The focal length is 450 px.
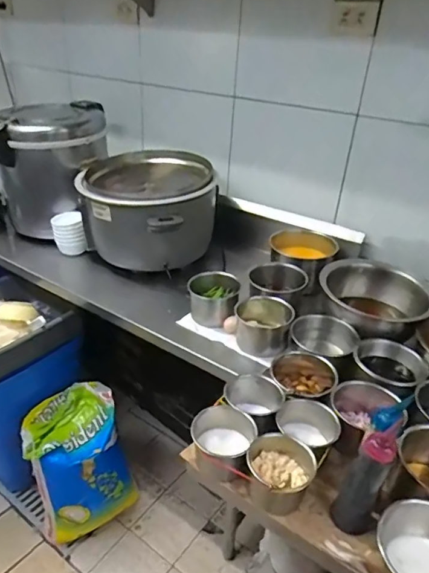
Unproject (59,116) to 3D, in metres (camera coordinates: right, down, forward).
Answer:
(-0.462, -0.502, 1.371)

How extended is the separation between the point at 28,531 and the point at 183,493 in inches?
21.59

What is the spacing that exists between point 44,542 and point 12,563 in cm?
10.9

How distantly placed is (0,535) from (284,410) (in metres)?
1.194

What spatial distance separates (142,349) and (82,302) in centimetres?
31.8

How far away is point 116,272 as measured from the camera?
143.9 cm

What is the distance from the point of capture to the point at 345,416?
97.7cm

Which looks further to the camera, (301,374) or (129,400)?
(129,400)

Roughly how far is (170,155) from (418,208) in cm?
75.8

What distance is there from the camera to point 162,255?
1366 mm

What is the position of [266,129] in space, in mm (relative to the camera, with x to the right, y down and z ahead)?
(154, -465, 1400)

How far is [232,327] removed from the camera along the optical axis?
1136 mm

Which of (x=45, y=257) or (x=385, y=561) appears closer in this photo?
(x=385, y=561)

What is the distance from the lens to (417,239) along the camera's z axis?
127.8cm

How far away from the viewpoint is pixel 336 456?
0.918 meters

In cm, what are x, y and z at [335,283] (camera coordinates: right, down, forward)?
(32.9, -0.5, 126.7)

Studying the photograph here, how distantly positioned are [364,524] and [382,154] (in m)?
0.913

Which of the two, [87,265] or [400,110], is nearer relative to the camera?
[400,110]

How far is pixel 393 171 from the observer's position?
1.249 meters

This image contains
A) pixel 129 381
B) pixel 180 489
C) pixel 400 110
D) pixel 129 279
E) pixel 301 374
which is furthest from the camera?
pixel 129 381

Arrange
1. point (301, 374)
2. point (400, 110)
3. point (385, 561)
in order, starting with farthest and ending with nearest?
point (400, 110)
point (301, 374)
point (385, 561)

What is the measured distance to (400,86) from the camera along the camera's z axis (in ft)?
3.789

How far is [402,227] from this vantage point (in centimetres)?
128.9
